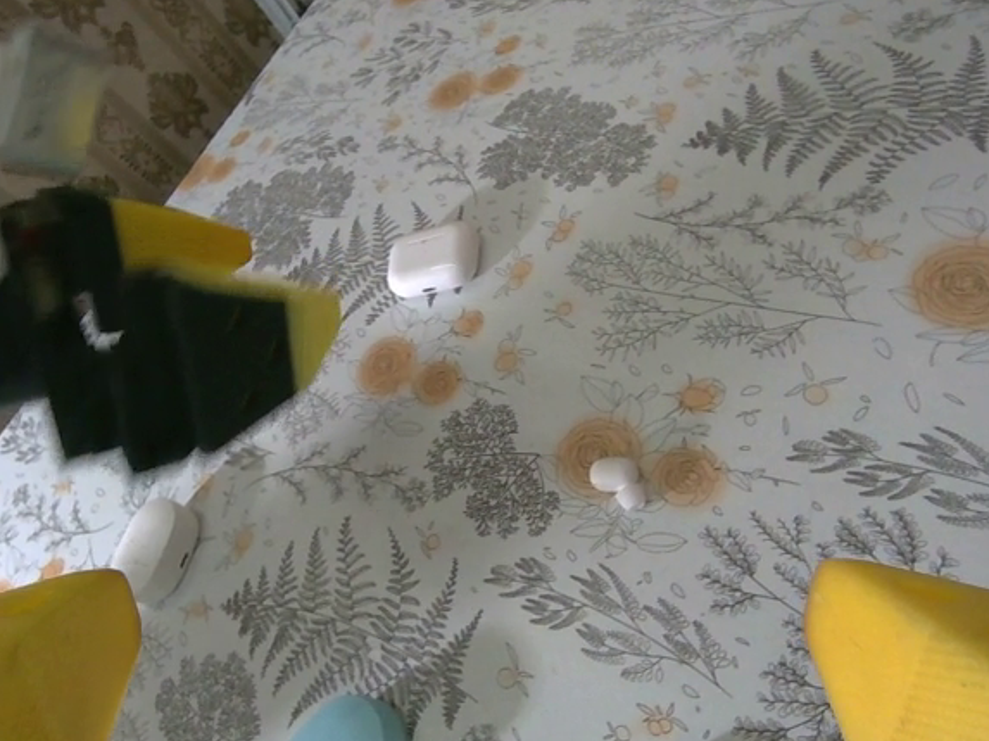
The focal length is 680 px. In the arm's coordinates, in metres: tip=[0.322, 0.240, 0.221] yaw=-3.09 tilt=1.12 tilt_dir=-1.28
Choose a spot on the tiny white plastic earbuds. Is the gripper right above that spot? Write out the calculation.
Tiny white plastic earbuds: at (615, 479)
Going straight down, the gripper lands at: (720, 737)
Gap right in the picture ~ -0.020 m
Gap up in the picture ~ 0.099 m
Picture right, in the arm's axes = (cos(yaw), sin(yaw)) = (cos(-3.09), sin(-3.09)) = (-0.999, -0.052)
Picture up, in the arm's axes = (-sin(yaw), cos(yaw)) = (0.052, -0.999)
Move = gap right * picture right + gap up * picture up = -0.020 * (-0.999, -0.052) + 0.099 * (0.052, -0.999) = (0.025, -0.098) m
Target = tip + move = (0.322, 0.240) + (0.025, -0.098) = (0.347, 0.142) m
Length of the move = sqrt(0.025**2 + (-0.098)**2) = 0.101 m
Lined up (within 0.02 m)? 0.101 >= 0.02, so no
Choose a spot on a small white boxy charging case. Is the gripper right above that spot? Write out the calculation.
Small white boxy charging case: at (434, 259)
Going straight down, the gripper lands at: (720, 737)
Gap right in the picture ~ -0.103 m
Gap up in the picture ~ 0.253 m
Picture right, in the arm's axes = (cos(yaw), sin(yaw)) = (cos(-3.09), sin(-3.09)) = (-0.999, -0.052)
Picture up, in the arm's axes = (-sin(yaw), cos(yaw)) = (0.052, -0.999)
Move = gap right * picture right + gap up * picture up = -0.103 * (-0.999, -0.052) + 0.253 * (0.052, -0.999) = (0.116, -0.247) m
Target = tip + move = (0.322, 0.240) + (0.116, -0.247) = (0.438, -0.007) m
Length of the move = sqrt(0.116**2 + (-0.247)**2) = 0.273 m
Lined up (within 0.02 m)? 0.273 >= 0.02, so no
